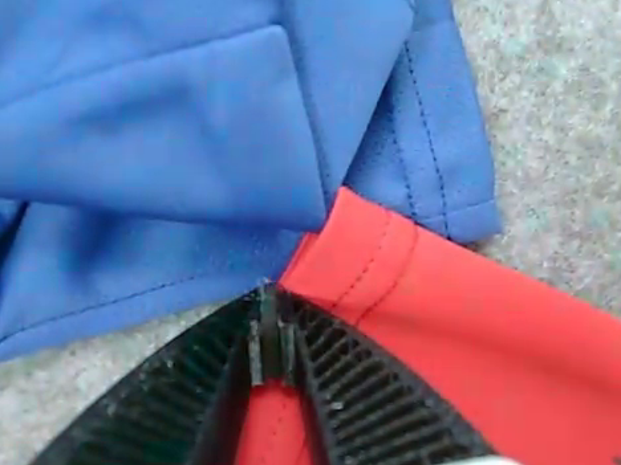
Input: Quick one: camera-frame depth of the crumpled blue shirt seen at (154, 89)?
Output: Close to 0.094 m.
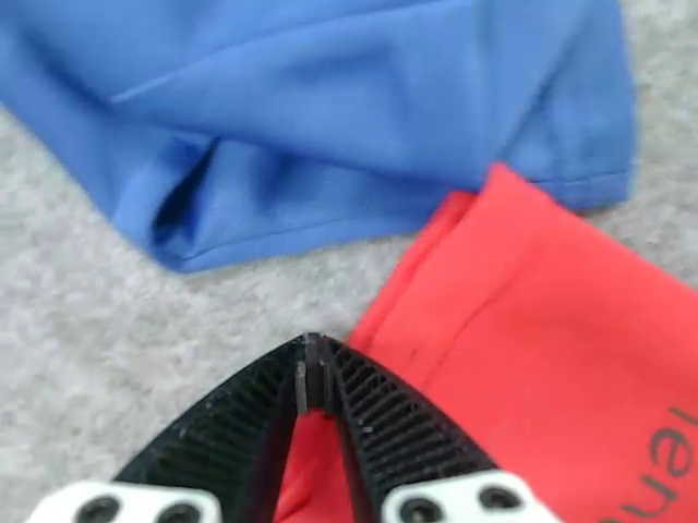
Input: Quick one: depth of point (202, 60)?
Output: Close to 0.086 m.
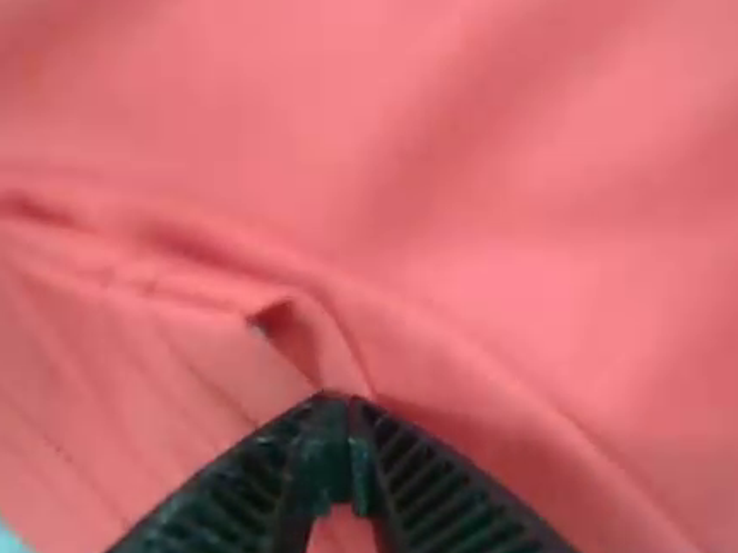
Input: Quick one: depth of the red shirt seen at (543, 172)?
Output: Close to 0.117 m.
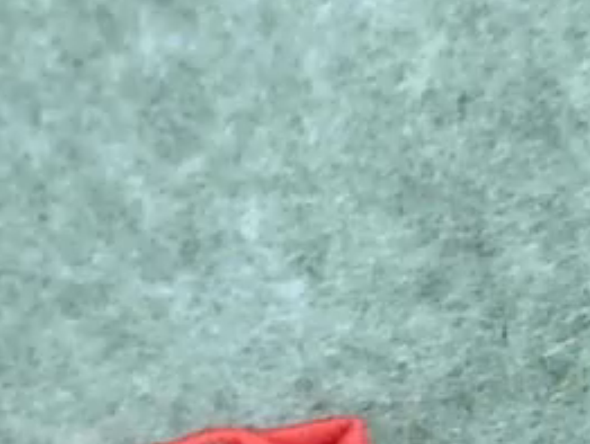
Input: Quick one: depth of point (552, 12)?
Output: Close to 0.119 m.
